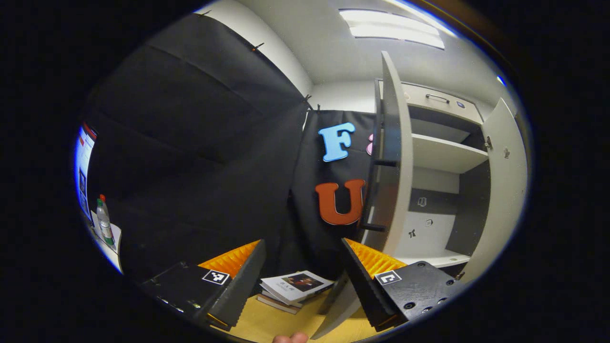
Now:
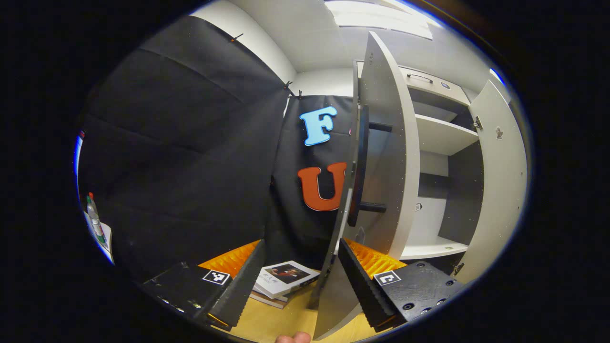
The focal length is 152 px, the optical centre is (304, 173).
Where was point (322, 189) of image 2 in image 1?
[338, 204]
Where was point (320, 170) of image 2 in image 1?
[337, 186]
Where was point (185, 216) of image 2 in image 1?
[202, 225]
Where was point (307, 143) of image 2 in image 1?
[325, 158]
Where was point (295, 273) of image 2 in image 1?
[310, 282]
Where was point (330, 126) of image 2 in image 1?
[348, 143]
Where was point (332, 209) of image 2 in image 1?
[347, 224]
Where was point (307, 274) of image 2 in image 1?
[321, 283]
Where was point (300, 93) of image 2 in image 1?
[319, 107]
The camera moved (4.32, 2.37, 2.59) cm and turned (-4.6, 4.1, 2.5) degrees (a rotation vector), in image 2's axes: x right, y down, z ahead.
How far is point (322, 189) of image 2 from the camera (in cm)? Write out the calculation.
Match in image 1: (338, 204)
Lens distortion: small
Without the rotation = (338, 204) rotated by (4.6, -4.1, -2.5) degrees = (327, 190)
Shift in x = 327 − 322 = 5 px, too small to triangulate
Estimated depth ≈ 94.3 cm
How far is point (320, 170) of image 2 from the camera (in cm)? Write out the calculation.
Match in image 1: (337, 186)
Lens distortion: small
Without the rotation = (337, 186) rotated by (4.6, -4.1, -2.5) degrees = (326, 172)
Shift in x = 326 − 320 = 6 px, too small to triangulate
Estimated depth ≈ 96.1 cm
